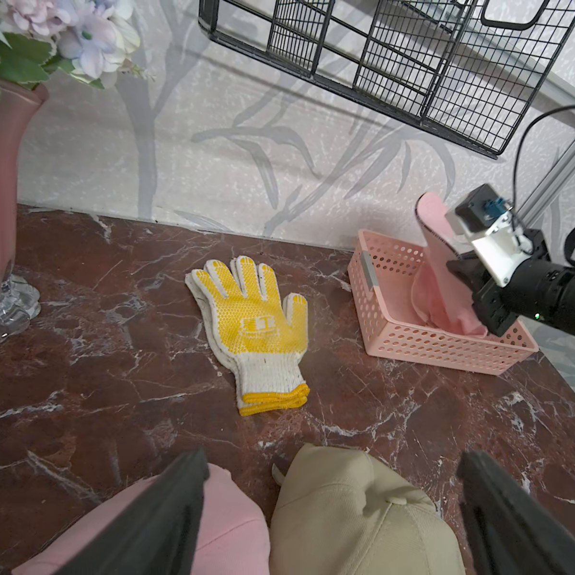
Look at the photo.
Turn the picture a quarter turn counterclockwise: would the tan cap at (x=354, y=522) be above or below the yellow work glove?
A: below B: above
B: above
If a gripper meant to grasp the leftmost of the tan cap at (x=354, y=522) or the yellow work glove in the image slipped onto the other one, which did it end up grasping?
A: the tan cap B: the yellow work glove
A: the tan cap
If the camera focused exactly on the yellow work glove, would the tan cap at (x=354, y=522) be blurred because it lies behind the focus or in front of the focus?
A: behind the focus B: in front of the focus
B: in front of the focus
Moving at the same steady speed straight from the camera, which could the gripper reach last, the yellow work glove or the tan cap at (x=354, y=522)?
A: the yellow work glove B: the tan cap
A: the yellow work glove
